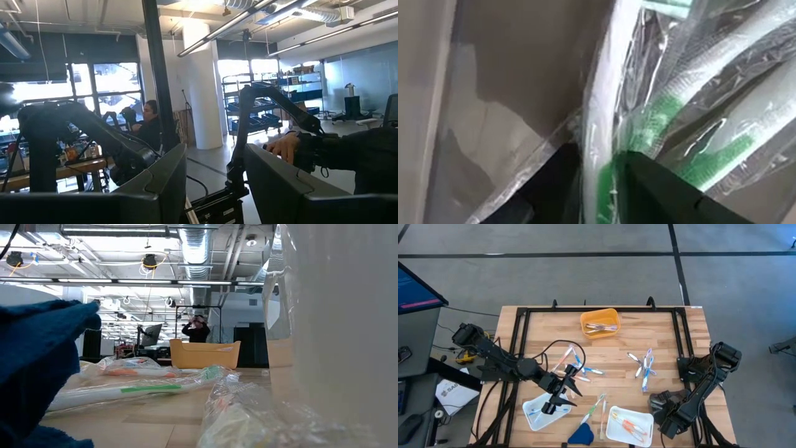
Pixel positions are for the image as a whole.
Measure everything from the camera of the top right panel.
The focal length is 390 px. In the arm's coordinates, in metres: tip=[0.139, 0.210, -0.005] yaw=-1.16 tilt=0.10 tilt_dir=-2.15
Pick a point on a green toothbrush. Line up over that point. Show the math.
Green toothbrush: pixel (600, 104)
Where the gripper would land: (599, 158)
Error right in the picture ≈ -0.001 m
Error up in the picture ≈ 0.019 m
Picture right, in the arm's axes = (cos(yaw), sin(yaw)) = (cos(-1.16), sin(-1.16)) = (0.399, -0.917)
Picture up, in the arm's axes = (-sin(yaw), cos(yaw)) = (0.917, 0.399)
Move = error right × picture right + error up × picture up = -0.001 × (0.399, -0.917) + 0.019 × (0.917, 0.399) = (0.017, 0.008) m
Goal = tip + move = (0.139, 0.210) + (0.017, 0.008) = (0.156, 0.218) m
Length of the move = √(0.017² + 0.008²) = 0.019 m
Lined up before moving (within 0.02 m)? 0.019 < 0.02, so yes
